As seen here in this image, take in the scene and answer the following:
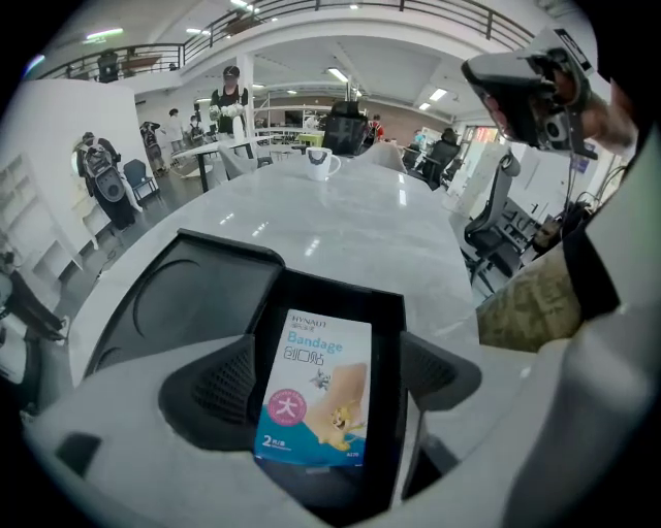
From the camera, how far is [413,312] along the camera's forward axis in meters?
0.190

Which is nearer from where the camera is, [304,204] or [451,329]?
[451,329]

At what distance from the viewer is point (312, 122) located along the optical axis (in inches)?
100.25

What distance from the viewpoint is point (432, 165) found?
149.5cm

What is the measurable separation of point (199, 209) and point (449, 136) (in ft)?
8.452

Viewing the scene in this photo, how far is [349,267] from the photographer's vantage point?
234 millimetres

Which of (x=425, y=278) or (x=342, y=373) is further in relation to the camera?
(x=425, y=278)

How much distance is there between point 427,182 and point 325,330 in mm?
2204

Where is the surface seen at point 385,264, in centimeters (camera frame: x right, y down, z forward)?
(9.0, 0.8, 24.6)

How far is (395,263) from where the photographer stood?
25.1 cm

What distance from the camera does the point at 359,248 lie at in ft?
0.877

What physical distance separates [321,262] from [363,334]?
0.123 m

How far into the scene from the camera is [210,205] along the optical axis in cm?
32.1

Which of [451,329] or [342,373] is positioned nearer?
[342,373]

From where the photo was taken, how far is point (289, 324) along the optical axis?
0.483 ft

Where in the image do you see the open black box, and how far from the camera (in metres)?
(388,316), 0.148 metres

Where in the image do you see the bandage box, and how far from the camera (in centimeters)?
(316,390), 10.9 centimeters

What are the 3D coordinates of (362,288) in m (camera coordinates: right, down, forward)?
(0.029, 0.027, 0.144)

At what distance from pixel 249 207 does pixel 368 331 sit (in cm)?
34.5
